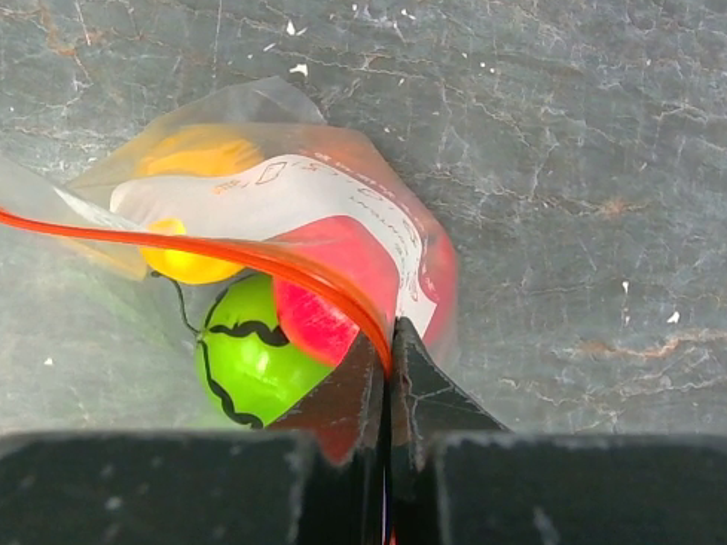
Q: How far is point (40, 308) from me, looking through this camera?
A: 0.351 m
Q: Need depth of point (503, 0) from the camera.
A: 0.369 m
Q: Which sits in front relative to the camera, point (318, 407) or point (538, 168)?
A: point (318, 407)
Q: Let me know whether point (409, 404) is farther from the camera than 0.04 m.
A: yep
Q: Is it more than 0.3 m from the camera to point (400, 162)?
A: yep
